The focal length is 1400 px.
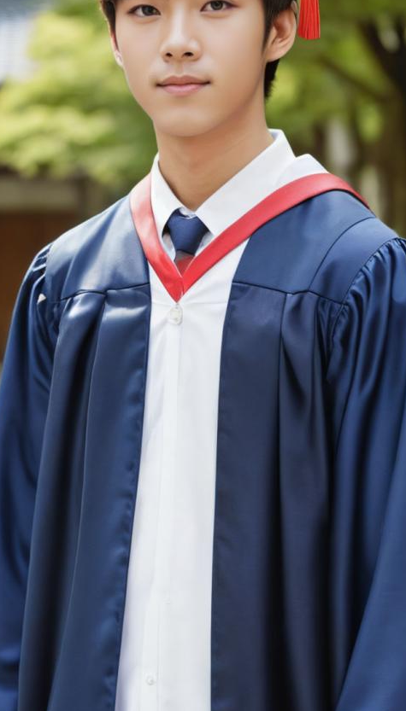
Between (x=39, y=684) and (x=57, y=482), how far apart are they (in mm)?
292

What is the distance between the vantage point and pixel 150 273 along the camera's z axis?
2.00 metres

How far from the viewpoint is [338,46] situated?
488 inches

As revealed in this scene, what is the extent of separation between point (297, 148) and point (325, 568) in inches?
650

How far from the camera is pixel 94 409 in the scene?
1961 millimetres

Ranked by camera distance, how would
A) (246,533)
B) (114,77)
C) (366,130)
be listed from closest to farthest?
(246,533) < (114,77) < (366,130)

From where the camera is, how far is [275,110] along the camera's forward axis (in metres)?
14.4

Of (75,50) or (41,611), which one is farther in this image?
(75,50)

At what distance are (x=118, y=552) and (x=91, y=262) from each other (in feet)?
1.47

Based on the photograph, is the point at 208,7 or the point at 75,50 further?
the point at 75,50

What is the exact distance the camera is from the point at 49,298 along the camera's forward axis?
2126 mm

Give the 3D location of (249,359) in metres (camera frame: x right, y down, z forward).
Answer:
(0.06, 0.01, 1.87)

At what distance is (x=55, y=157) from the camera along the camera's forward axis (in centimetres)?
1456

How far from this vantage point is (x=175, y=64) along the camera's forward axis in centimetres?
190

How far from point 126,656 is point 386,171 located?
13.4m

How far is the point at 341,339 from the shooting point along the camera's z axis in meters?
1.86

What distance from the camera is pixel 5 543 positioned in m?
2.10

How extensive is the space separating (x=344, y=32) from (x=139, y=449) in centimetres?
933

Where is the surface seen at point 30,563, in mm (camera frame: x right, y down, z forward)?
(-252, 305, 2033)

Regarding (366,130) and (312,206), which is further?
(366,130)

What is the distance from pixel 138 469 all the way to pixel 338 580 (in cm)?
32

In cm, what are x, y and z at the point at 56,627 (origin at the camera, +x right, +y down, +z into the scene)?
(-21, 39, 201)

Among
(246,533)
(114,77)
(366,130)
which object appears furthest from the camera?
(366,130)
